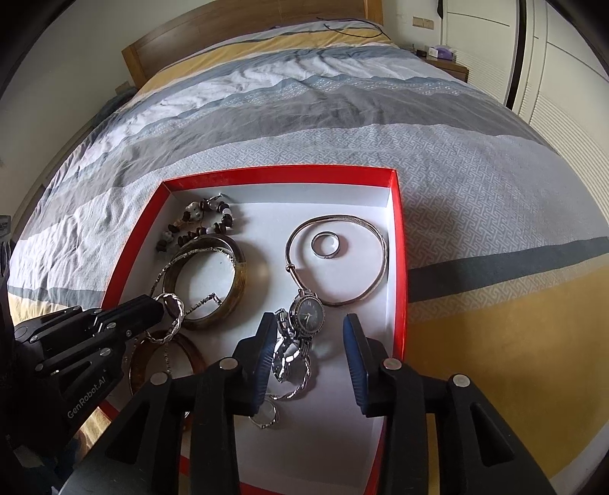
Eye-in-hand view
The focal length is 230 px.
**Question:** depth of the spot at pixel 340,283
Give it in meters. Return JSON.
**Answer:** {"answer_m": 0.151}

**Question:** camera distance: the watch at 306,312 less than the spot at pixel 264,67? Return JSON.
**Answer:** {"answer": true}

**Question:** I'd like to know how much farther the spot at pixel 316,221 is than the spot at pixel 401,276 from where the camera is. Give it in meters. Return JSON.
**Answer:** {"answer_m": 0.062}

**Question:** Can you tell if the spot at pixel 360,284 is closer to the camera than the spot at pixel 194,153? Return JSON.
**Answer:** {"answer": true}

**Question:** Depth to the spot at pixel 379,99, please. Give it in meters. Return JSON.
**Answer:** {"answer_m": 0.276}

**Question:** Q: distance between the spot at pixel 379,99 and the watch at 306,312 in meters? Return JSON.
**Answer:** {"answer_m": 0.320}

